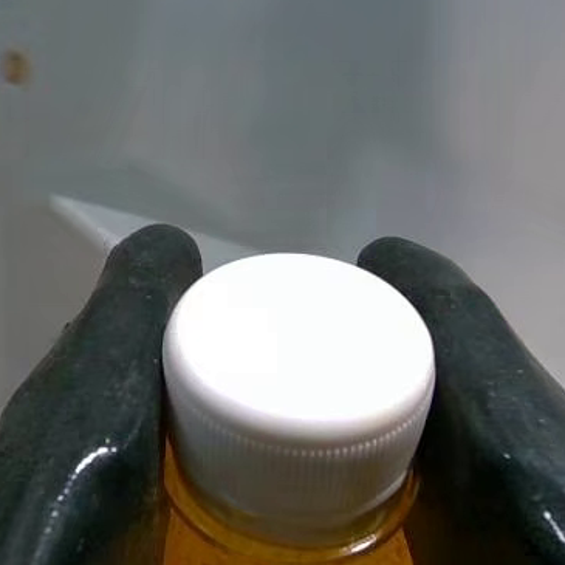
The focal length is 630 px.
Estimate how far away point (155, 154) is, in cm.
30.9
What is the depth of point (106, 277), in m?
0.079
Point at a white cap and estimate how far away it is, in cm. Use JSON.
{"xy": [297, 358], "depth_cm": 6.2}
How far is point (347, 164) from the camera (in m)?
0.251
